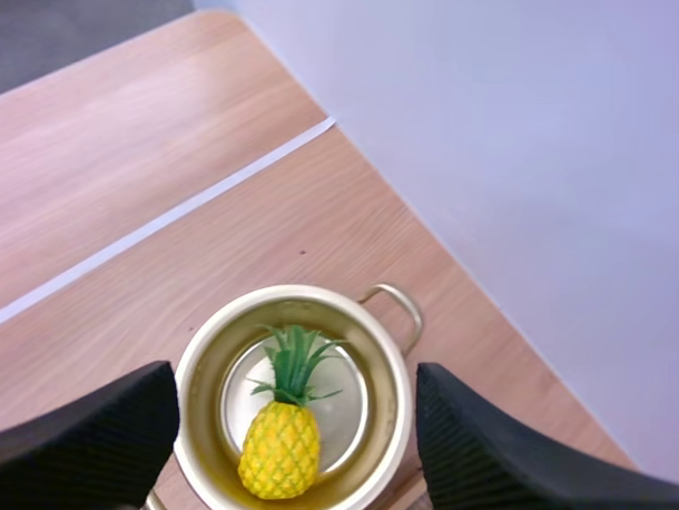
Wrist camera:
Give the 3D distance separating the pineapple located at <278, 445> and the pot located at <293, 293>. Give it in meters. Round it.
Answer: 0.11 meters
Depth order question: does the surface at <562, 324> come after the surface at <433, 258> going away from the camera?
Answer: No
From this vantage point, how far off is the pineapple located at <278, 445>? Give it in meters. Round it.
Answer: 0.29 meters
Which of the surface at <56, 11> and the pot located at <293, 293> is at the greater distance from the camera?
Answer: The surface at <56, 11>
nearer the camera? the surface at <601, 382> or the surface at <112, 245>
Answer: The surface at <601, 382>
